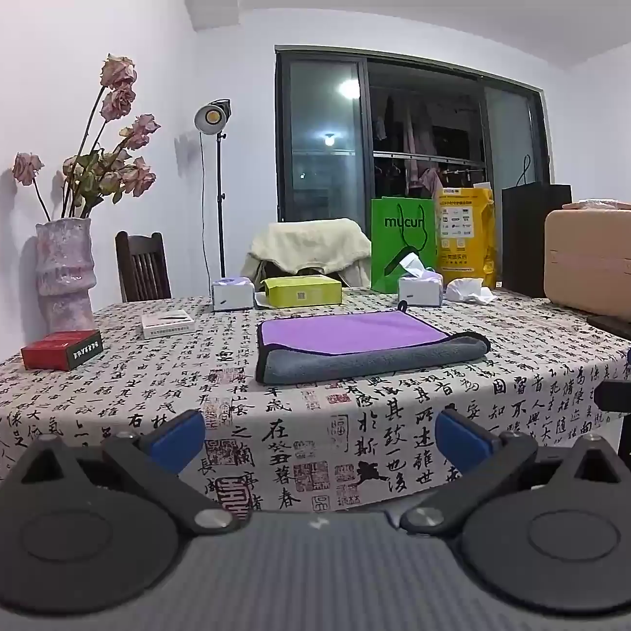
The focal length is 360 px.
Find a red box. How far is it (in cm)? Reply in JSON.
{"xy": [61, 349], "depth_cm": 42.3}
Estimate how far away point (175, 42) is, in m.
1.493
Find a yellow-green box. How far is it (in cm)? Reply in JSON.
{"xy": [301, 289], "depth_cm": 83.7}
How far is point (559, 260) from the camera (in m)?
0.720
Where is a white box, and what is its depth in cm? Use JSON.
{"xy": [167, 322], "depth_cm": 62.6}
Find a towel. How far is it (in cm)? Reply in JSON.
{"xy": [351, 340], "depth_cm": 54.5}
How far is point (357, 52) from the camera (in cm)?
212.6
